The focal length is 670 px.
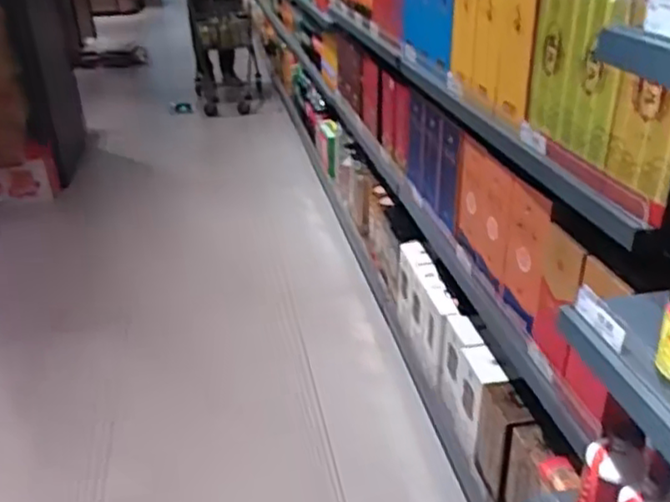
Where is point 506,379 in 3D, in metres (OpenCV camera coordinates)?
(0.378, 0.283, 1.454)

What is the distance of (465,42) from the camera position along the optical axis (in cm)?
136.7

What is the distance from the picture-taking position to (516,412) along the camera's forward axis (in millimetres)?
1337

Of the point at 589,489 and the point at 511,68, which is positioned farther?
the point at 511,68

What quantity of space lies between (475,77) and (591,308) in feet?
2.482

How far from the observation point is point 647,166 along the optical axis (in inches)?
33.99

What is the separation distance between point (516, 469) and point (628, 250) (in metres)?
0.595

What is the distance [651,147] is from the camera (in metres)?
0.859

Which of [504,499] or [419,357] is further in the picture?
[419,357]

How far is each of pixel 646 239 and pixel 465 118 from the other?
2.236ft

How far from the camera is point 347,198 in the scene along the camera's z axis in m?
2.596

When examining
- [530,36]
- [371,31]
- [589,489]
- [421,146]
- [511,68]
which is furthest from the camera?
[371,31]

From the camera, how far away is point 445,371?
1.681m

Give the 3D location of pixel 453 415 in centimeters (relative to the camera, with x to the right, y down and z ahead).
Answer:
(29.3, 40.6, 163.7)

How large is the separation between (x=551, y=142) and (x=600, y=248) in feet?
0.647

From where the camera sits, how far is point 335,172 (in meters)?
2.822

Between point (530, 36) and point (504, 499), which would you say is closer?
point (530, 36)

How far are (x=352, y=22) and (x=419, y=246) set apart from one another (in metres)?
0.747

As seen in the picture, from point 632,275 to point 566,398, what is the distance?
0.309m

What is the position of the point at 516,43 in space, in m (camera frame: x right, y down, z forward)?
(0.326, -0.373, 1.190)

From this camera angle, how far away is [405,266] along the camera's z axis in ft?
6.313

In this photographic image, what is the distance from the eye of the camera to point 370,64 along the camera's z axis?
2.167 m

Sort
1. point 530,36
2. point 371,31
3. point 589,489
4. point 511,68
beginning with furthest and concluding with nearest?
point 371,31 > point 511,68 > point 530,36 > point 589,489
